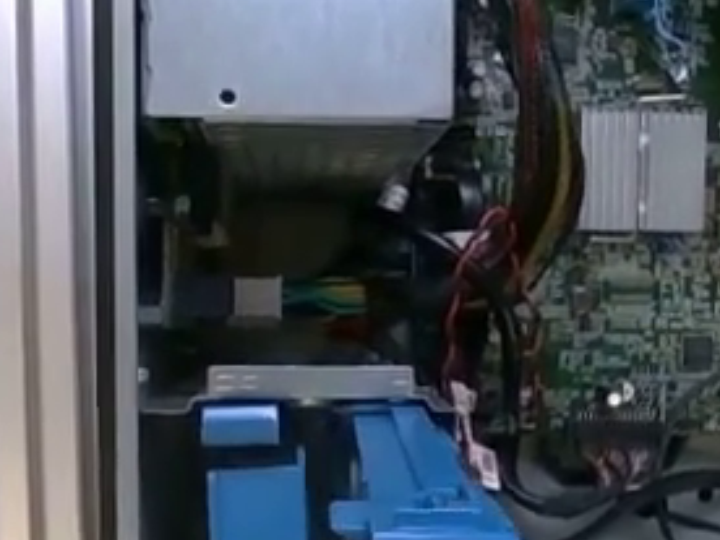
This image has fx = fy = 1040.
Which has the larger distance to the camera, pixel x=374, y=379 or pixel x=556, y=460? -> pixel x=556, y=460
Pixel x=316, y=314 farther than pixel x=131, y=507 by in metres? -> 0.089 m
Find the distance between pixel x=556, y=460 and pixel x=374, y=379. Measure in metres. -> 0.164 m
